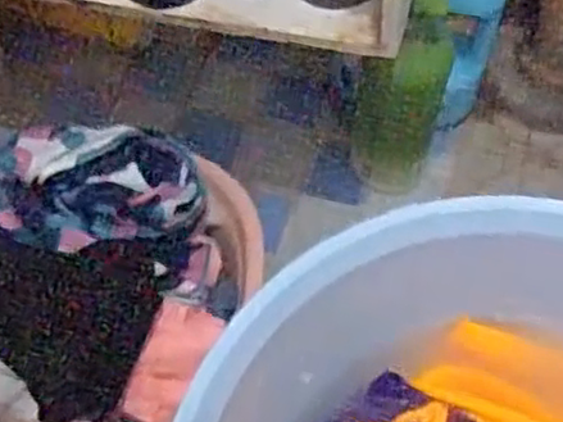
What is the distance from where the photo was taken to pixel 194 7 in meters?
0.61

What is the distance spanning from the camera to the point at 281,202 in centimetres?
93.4

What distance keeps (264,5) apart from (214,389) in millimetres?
263

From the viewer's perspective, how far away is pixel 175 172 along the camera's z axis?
74.1cm

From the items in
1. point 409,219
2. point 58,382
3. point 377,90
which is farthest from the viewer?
point 377,90

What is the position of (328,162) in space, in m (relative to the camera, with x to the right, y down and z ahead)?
(0.051, -0.052, 0.916)

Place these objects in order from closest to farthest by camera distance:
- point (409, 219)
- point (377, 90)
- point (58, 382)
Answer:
point (409, 219), point (58, 382), point (377, 90)

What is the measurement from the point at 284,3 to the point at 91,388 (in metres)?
0.35

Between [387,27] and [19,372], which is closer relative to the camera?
[387,27]

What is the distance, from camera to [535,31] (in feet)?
3.13

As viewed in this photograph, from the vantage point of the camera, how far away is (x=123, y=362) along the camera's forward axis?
0.73 meters

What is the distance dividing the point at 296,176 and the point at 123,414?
32.0 cm

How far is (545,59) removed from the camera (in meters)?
0.96

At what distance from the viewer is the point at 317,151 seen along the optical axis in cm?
92.0

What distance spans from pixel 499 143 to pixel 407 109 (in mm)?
139

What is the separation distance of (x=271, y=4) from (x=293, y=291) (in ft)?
0.67

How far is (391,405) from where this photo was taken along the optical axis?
592 mm

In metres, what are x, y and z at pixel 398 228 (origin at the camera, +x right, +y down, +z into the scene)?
(0.072, 0.011, 0.535)

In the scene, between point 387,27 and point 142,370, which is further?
point 142,370

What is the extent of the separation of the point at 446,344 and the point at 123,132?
334 mm

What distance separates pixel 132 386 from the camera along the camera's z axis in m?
0.73

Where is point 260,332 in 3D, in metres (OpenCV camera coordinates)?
(-0.011, 0.070, 0.512)

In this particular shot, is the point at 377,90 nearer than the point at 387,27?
No
